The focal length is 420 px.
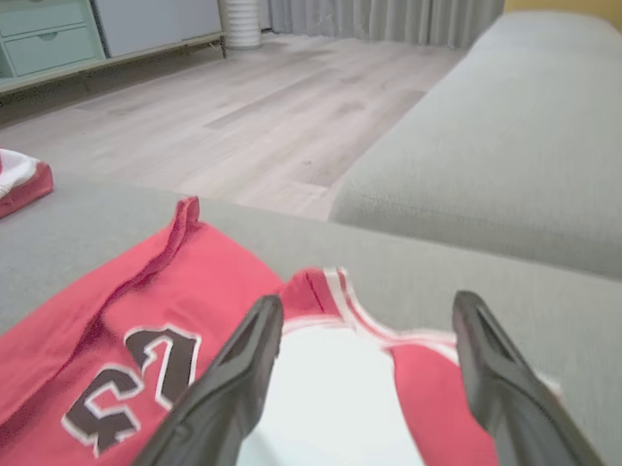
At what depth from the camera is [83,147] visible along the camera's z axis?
5.594ft

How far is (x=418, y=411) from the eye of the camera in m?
0.152

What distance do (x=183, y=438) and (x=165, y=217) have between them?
15.10 inches

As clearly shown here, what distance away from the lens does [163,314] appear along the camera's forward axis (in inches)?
10.97

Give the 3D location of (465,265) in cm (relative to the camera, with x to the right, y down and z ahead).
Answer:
(12.9, 2.7, 34.1)

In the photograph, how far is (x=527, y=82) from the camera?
86.2 cm

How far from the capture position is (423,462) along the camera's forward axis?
0.456ft

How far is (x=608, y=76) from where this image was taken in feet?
2.989

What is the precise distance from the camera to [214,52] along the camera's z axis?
10.604 ft

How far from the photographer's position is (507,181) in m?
0.508

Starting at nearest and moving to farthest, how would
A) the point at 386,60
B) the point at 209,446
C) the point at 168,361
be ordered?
the point at 209,446
the point at 168,361
the point at 386,60

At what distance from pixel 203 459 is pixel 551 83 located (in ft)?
3.255

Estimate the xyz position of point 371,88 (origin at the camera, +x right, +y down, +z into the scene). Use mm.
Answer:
(320, -752, 2278)

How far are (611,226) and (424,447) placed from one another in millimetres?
417

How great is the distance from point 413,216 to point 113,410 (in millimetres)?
386

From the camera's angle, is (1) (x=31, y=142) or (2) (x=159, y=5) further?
(2) (x=159, y=5)

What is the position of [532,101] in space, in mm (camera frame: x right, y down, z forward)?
(398, -239, 743)

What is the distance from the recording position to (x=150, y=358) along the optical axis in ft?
0.779

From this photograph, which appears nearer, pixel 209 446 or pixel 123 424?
pixel 209 446

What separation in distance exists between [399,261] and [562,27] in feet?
5.642

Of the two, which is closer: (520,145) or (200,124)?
(520,145)

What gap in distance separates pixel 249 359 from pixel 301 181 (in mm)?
1289

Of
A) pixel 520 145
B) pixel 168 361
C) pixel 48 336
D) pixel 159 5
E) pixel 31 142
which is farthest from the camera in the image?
pixel 159 5
